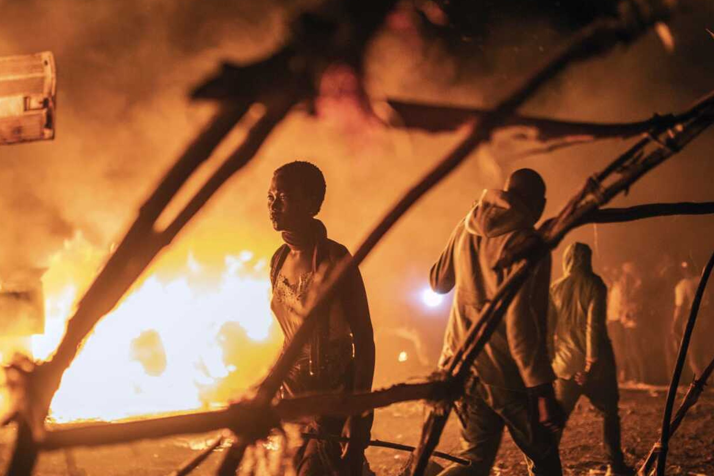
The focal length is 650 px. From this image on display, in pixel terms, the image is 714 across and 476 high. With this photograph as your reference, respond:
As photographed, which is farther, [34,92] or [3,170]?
[3,170]

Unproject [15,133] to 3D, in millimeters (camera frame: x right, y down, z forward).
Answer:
(-6068, -1865, 11052)

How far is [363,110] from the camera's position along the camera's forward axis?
1.58 m

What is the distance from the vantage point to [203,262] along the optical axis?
638 inches

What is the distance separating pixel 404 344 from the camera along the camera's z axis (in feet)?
57.8

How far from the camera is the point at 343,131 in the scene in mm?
1631

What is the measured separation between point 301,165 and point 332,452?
1626mm

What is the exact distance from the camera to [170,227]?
1.70 meters

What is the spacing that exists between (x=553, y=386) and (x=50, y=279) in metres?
14.1

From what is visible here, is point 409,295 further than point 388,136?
Yes

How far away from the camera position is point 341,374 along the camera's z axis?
3.76 meters

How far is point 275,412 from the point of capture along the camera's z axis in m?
1.87

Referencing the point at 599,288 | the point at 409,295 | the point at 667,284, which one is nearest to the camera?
the point at 599,288

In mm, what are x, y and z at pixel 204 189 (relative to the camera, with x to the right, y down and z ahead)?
(-399, -125, 1667)

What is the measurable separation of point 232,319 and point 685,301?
8.53 metres

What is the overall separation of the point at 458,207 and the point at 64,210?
34.4ft

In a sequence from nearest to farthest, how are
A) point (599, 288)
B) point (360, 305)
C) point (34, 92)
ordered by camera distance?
1. point (360, 305)
2. point (599, 288)
3. point (34, 92)

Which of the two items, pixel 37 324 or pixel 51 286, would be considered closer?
pixel 37 324

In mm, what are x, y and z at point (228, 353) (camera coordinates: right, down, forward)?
(-2566, 2307, 12766)

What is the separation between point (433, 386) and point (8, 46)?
53.1ft

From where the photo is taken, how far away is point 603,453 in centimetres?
788

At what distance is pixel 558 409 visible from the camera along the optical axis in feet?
13.6

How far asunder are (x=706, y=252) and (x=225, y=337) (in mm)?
9674
